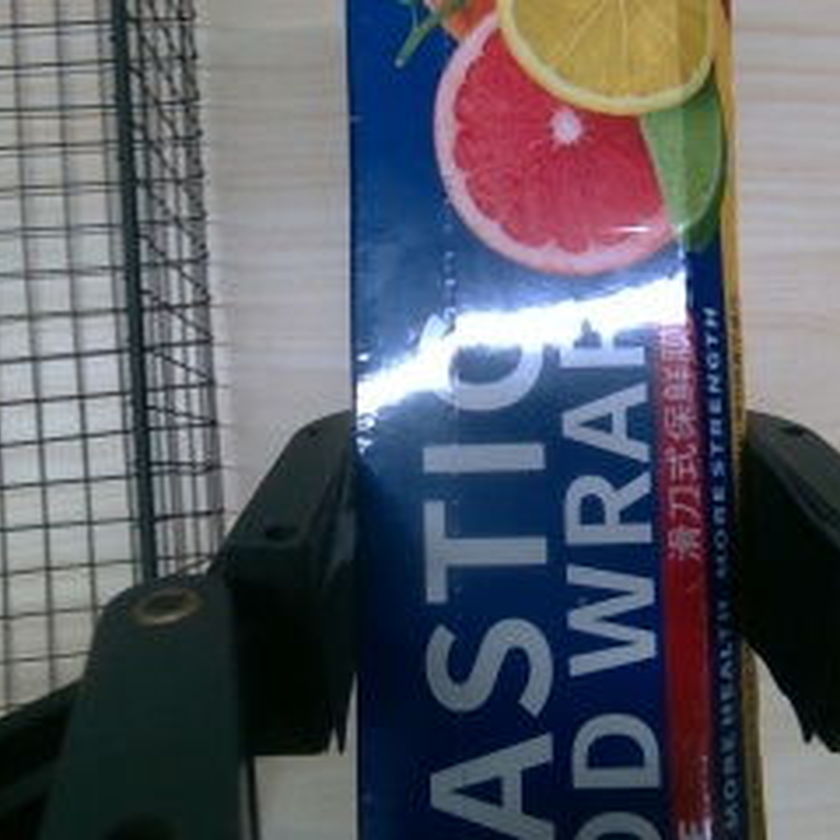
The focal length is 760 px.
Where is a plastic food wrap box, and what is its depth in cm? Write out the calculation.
Position in the image: (540, 435)
Edge pixels: (351, 423), (722, 417)
Apparent span = √((722 − 351)² + (423 − 417)²) = 371 px
True span ≈ 4.3 cm
Distance = focal length × true span / apparent span = 760 × 4.3 / 371 = 8.8 cm
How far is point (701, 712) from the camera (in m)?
0.083
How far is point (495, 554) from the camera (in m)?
0.086
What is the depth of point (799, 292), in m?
0.255
